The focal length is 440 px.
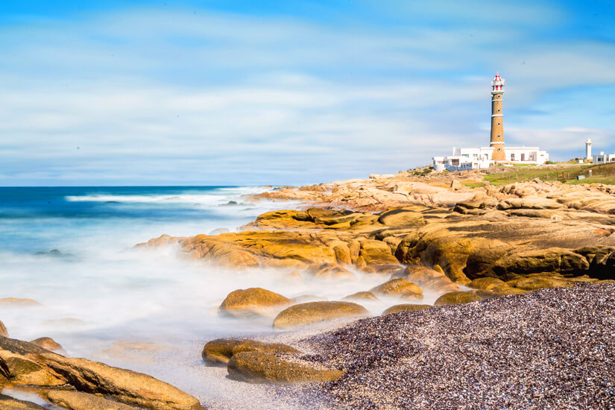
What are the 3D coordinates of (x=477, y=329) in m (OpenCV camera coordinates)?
(3.20, 2.34, 8.33)

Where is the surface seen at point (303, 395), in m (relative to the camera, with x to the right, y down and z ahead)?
(-0.06, 2.95, 6.85)

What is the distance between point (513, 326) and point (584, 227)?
7788 millimetres

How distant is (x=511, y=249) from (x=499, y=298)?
436 centimetres

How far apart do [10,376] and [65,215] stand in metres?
49.8

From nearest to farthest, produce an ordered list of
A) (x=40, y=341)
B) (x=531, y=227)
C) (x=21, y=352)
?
(x=21, y=352), (x=40, y=341), (x=531, y=227)

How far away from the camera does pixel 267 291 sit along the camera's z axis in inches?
481

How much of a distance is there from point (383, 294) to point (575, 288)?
15.9 feet

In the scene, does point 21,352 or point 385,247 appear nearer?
point 21,352

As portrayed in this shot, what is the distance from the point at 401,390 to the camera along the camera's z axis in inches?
261

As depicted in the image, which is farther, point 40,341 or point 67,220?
point 67,220

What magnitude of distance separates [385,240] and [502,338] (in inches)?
440

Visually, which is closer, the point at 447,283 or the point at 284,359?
the point at 284,359

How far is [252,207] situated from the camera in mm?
55312

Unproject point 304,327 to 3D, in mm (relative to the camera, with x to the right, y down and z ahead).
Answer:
(-67, 2766, 9969)

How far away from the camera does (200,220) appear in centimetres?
4438

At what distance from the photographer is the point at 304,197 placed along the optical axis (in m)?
61.8

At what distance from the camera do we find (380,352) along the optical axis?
25.7ft

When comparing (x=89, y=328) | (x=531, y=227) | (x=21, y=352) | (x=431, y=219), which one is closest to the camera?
(x=21, y=352)

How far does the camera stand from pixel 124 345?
9875mm

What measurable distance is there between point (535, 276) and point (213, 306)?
926cm

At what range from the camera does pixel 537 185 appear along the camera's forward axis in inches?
1363

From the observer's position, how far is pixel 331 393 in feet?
22.4
